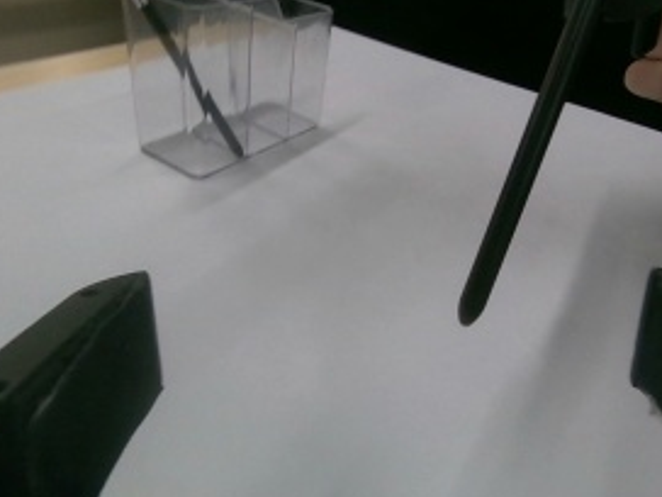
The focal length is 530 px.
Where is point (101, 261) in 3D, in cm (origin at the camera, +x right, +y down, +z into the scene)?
(-11.1, 0.7, 25.8)

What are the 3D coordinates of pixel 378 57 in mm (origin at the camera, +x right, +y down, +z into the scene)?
(51, -204, 567)

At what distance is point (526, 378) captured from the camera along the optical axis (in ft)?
0.755

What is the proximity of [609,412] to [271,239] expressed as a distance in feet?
0.597

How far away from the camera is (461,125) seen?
44.7cm

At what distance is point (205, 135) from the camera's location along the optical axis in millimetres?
314

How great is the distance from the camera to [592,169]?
0.408m

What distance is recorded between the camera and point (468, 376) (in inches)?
8.94

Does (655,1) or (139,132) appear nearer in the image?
(655,1)

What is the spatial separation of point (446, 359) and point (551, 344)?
56 mm

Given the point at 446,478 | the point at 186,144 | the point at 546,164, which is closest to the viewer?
the point at 446,478

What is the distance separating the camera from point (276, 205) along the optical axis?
0.315m

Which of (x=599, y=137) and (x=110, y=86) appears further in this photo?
(x=599, y=137)

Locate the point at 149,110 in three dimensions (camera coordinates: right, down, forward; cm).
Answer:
(-10.9, -8.3, 32.2)

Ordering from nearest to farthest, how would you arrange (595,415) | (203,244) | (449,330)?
(595,415) < (449,330) < (203,244)

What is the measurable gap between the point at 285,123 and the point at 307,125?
2.9 centimetres

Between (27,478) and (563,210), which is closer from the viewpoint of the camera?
(27,478)

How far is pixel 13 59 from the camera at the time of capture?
4.533ft

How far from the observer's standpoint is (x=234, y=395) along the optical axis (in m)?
0.205

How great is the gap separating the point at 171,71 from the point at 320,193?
0.110 metres

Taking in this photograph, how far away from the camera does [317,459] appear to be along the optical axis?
0.615 ft

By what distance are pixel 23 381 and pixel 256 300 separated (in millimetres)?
190

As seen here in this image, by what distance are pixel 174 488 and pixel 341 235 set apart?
164 mm
